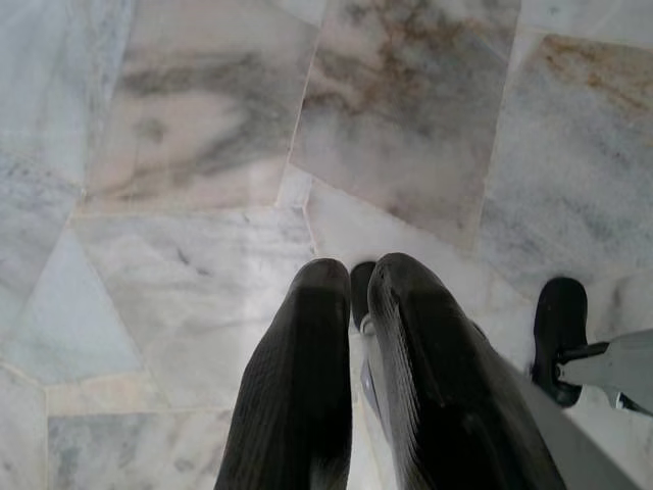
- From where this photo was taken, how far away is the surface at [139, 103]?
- 27.0in
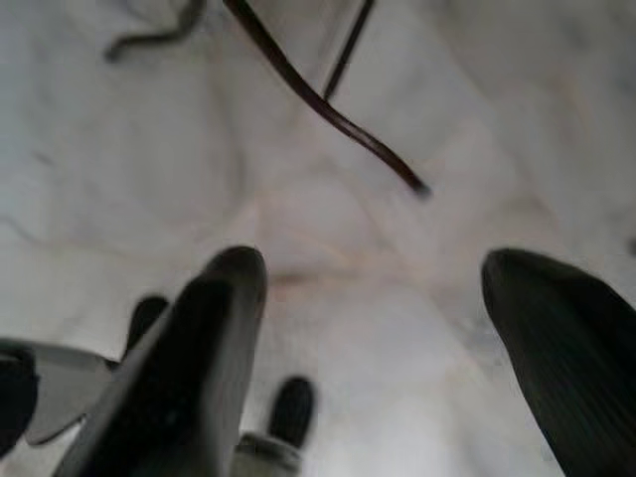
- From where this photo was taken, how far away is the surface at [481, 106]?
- 31.9in
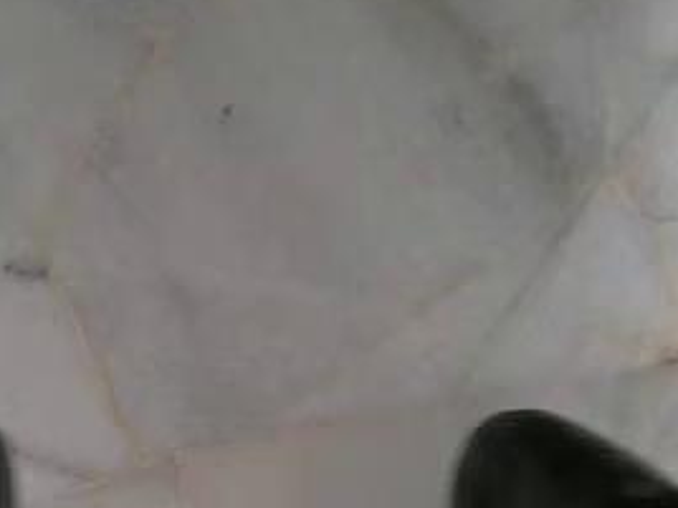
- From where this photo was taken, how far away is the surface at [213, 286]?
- 27.5in
